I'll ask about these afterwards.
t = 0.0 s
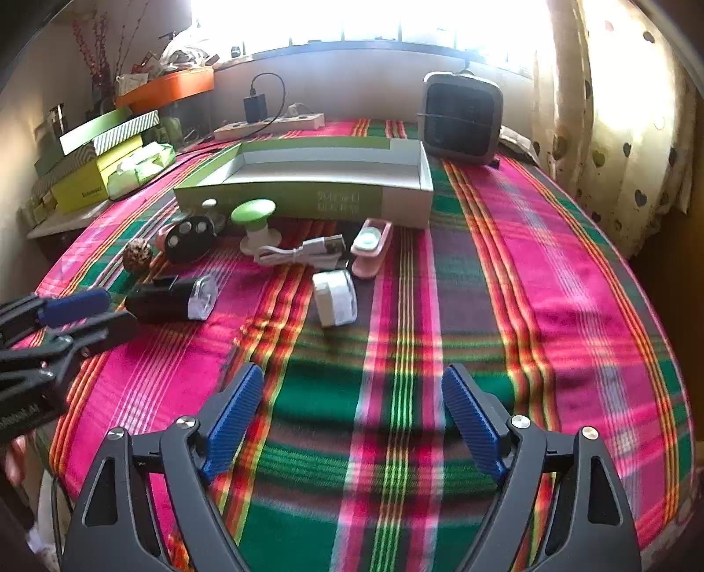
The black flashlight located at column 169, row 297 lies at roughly 13.5 cm from the camera.
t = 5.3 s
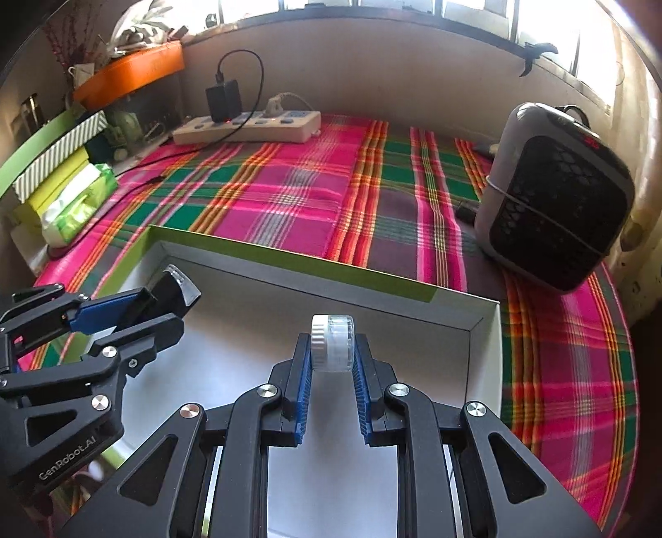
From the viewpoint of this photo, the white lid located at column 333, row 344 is 10.4 cm away.
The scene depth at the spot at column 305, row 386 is 8.5 cm.
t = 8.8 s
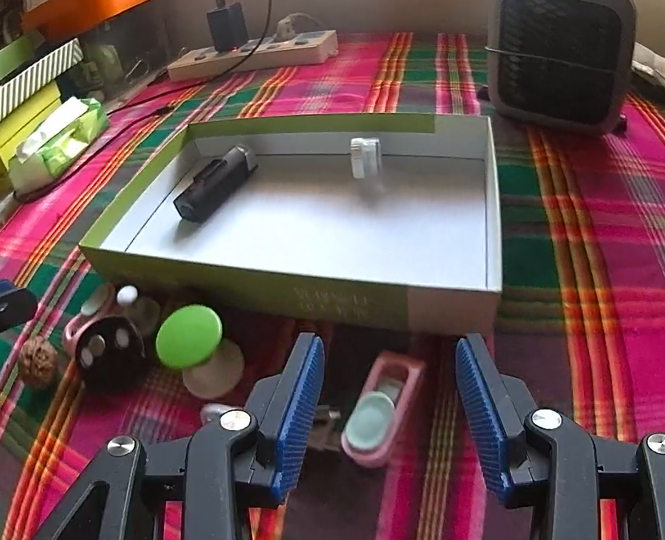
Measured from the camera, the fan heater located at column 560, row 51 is 22.1 cm away.
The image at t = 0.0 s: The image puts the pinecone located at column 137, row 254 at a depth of 17.2 cm.
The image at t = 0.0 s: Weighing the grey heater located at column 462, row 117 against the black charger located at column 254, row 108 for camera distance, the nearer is the grey heater.
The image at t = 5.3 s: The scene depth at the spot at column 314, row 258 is 13.8 cm.
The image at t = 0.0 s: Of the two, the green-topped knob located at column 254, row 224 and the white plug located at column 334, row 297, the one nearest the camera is the white plug.
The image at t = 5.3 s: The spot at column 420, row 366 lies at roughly 13.2 cm from the camera.
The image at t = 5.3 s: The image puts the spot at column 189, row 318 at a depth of 15.0 cm.
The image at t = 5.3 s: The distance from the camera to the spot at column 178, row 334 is 11.8 cm.
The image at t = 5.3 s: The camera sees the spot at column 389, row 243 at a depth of 19.2 cm.
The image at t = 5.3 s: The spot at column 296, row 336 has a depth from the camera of 14.4 cm.
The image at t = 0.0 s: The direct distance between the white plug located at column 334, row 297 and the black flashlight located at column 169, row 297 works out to 10.0 cm.
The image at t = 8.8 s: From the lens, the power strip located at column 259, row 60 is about 46.6 cm away.
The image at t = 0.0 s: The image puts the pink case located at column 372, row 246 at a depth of 15.9 cm.
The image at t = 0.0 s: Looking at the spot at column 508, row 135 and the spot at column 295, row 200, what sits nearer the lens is the spot at column 295, row 200.
